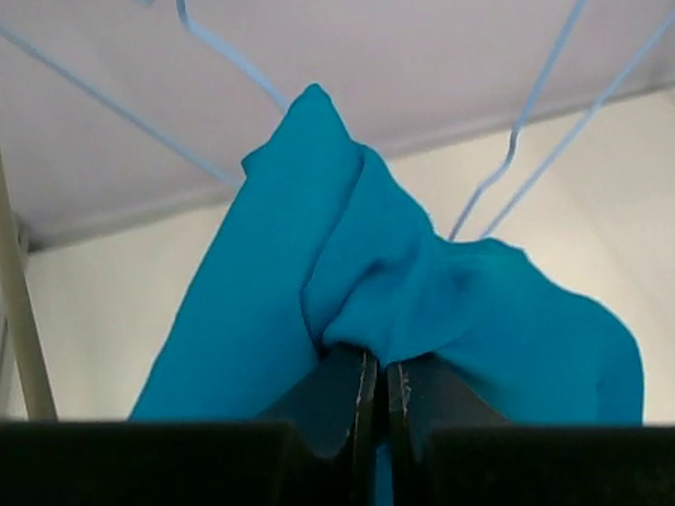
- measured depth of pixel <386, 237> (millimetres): 145
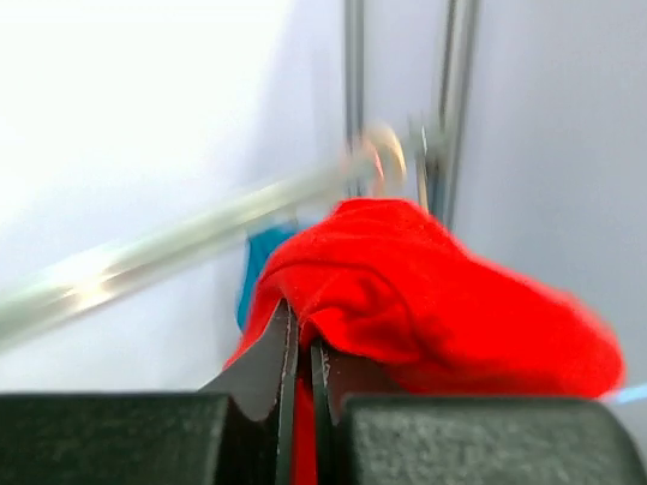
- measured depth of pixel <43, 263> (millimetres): 646
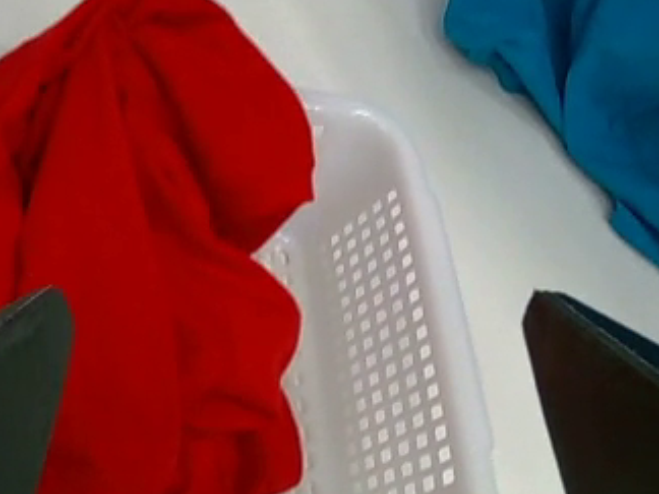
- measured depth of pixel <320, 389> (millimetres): 468
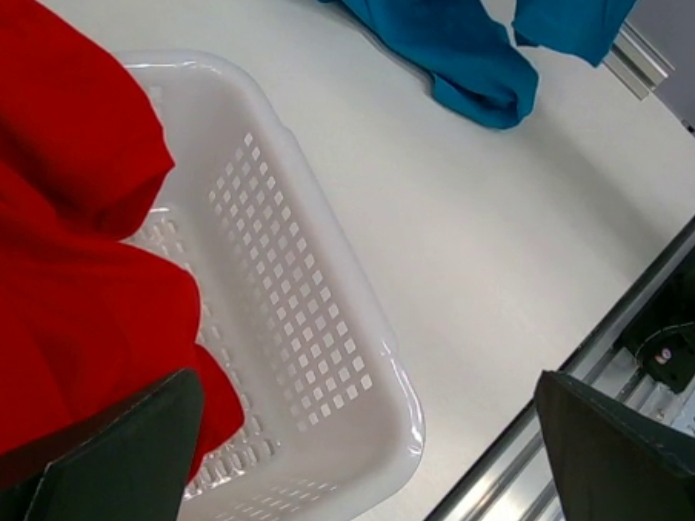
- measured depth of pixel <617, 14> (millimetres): 458
